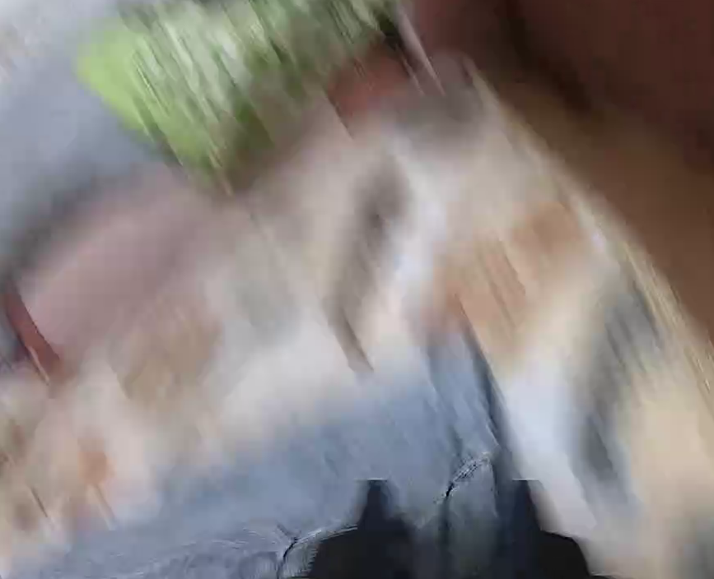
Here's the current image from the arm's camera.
What's the z-distance of pixel (13,370) from the camera? Round it. Don't use digits.

thirty-three inches

What's the z-distance of pixel (139,540) from the camera? Round it. Don't use digits.

fourteen inches

What's the z-distance of the cushion at (253,28) from the camera? Round it. Don't use digits.

twenty inches

What's the z-distance of pixel (210,265) from the camera? Round it. Don't use digits.

twenty-five inches

What's the z-distance of pixel (256,91) from the camera? Round it. Don't use digits.

twenty-two inches

What's the z-distance of pixel (327,338) from the camera? Round it. Don't use digits.

fifteen inches

From this vantage point, how far off is pixel (559,24)? Round it. Don't use digits.

eighteen inches

How far is pixel (431,268) from me, looking through this camera? Round it. Don't use digits.

fourteen inches

